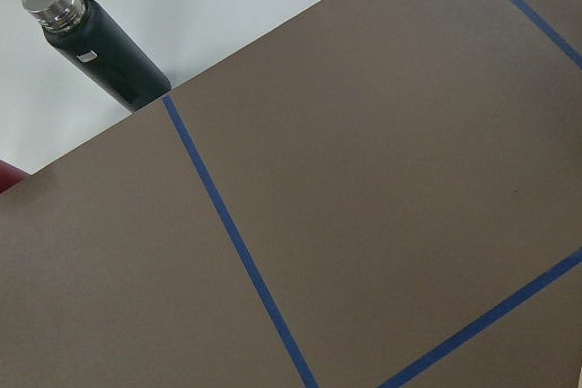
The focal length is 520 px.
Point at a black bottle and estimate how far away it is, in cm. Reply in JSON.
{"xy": [78, 26], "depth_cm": 58.0}
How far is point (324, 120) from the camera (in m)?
0.579
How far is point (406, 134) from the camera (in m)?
0.556
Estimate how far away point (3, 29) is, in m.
0.866
